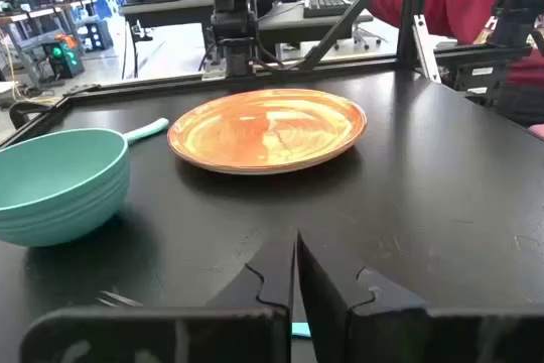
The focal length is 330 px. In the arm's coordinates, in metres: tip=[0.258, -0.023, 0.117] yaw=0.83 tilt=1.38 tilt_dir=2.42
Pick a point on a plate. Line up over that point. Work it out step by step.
Plate: at (267, 131)
Going straight down, the gripper lands: below the image
Offset right in the image ≈ -0.021 m
Offset up in the image ≈ 0.365 m
Image right, in the arm's axes = (cos(yaw), sin(yaw)) = (cos(0.83), sin(0.83)) = (0.675, 0.738)
Image up, in the arm's axes = (-sin(yaw), cos(yaw)) = (-0.738, 0.675)
Move = offset right × image right + offset up × image up = -0.021 × (0.675, 0.738) + 0.365 × (-0.738, 0.675) = (-0.284, 0.231) m
New position = tip + move = (0.258, -0.023) + (-0.284, 0.231) = (-0.026, 0.208) m
Length of the move = √((-0.284)² + 0.231²) = 0.366 m
Already lined up (within 0.02 m)? 0.366 ≥ 0.02, so no
